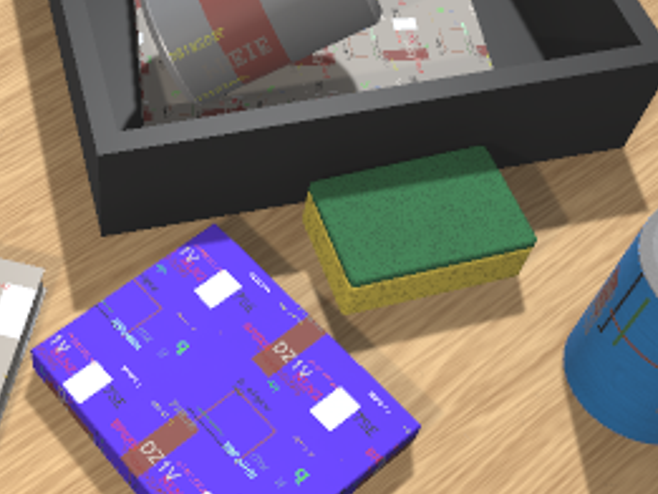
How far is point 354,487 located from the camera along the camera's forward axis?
0.537 metres

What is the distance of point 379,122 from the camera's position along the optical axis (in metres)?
0.588

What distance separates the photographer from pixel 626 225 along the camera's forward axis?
0.653 meters

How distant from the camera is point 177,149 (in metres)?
0.554

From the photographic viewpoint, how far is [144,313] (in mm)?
553

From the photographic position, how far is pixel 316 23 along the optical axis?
1.879 ft

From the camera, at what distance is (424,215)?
59.5 centimetres

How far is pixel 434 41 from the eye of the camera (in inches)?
26.53
